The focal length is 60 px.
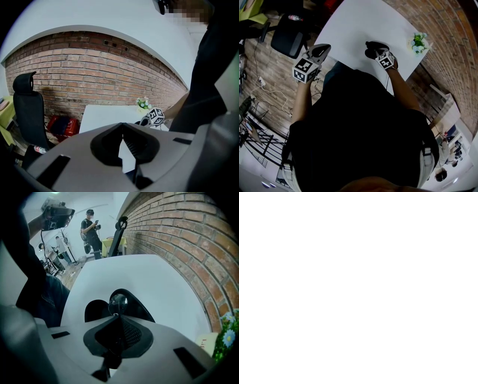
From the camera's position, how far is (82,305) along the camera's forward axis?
0.173 meters

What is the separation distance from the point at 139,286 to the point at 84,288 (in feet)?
0.757

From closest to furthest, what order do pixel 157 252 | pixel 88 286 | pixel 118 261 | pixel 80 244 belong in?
pixel 88 286
pixel 118 261
pixel 157 252
pixel 80 244

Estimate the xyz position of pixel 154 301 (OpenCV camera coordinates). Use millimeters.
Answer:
(114, 45, 168)

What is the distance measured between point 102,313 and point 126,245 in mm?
1706

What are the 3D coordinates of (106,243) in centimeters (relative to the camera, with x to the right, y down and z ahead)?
(-34.7, -113.8, 120.6)

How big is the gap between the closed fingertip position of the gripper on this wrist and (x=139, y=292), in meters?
0.120

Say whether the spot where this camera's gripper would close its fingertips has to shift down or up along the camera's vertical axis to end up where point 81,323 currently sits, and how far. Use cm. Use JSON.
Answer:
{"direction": "down", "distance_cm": 5.5}

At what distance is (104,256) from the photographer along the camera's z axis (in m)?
1.398

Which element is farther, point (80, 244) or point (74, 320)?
point (80, 244)

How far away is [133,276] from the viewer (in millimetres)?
247

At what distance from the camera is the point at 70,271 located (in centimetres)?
181.4

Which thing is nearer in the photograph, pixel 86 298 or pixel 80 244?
pixel 86 298

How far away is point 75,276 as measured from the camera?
5.069ft

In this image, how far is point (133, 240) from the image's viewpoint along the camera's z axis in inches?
33.04

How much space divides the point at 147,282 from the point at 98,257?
1290 mm

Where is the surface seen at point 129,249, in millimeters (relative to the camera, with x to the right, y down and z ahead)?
(214, -938, 1198)

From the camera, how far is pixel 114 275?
25.5 cm

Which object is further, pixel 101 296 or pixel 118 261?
pixel 118 261

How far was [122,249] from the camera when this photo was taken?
1.515 m

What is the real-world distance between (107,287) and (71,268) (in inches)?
111.36

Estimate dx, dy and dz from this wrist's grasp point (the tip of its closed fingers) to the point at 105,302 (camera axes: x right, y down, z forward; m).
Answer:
(-0.037, -0.010, 0.055)

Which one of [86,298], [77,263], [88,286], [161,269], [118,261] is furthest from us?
[77,263]

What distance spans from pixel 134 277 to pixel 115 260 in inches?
7.92

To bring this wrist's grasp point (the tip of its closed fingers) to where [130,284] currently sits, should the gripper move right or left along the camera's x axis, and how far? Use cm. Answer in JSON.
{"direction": "right", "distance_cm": 4.9}

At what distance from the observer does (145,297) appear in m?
0.179

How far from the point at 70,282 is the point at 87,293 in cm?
181.2
